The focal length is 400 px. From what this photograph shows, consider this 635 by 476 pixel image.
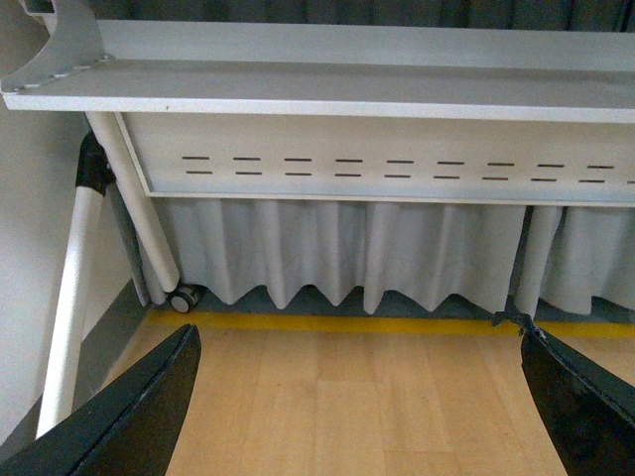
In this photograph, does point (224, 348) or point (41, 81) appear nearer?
point (41, 81)

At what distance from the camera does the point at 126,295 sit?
0.841 m

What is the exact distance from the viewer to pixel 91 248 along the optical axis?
2.028 feet

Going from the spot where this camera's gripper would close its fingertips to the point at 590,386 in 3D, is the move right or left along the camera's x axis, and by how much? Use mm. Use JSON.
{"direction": "right", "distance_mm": 44}

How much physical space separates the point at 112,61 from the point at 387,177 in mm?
497

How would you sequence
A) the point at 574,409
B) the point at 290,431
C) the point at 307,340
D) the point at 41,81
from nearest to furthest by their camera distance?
the point at 574,409
the point at 41,81
the point at 290,431
the point at 307,340

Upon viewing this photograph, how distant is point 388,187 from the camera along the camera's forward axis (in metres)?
0.733

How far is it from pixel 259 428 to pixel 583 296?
2.372 feet

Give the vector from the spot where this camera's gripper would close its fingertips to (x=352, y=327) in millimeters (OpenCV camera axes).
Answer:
(70, 166, 781)

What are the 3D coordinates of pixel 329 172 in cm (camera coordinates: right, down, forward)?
(2.3, -12.9, 71.3)

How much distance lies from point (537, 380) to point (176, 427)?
0.082 meters

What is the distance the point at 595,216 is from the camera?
0.777m

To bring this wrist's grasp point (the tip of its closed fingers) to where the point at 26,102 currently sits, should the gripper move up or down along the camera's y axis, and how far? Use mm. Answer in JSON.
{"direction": "up", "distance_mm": 184}

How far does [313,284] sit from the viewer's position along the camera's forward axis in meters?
0.970

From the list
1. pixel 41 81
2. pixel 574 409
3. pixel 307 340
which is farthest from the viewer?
pixel 307 340

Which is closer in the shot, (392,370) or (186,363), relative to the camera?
(186,363)

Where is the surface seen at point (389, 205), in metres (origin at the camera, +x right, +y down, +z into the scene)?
(0.139, -0.073, 0.762)

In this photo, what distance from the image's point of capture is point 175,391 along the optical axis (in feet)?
0.279

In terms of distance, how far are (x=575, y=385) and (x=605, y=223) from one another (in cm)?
90.3

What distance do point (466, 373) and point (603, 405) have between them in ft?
2.595

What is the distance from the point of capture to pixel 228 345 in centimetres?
82.8

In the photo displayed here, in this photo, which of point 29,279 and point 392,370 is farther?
point 392,370

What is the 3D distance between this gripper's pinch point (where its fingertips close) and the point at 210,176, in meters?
0.657

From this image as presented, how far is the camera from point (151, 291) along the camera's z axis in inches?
36.27

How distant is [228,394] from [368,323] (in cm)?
33.6

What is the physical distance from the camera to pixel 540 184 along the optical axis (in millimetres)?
720

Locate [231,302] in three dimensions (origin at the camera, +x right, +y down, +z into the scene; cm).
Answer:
(-19.6, 13.6, 90.7)
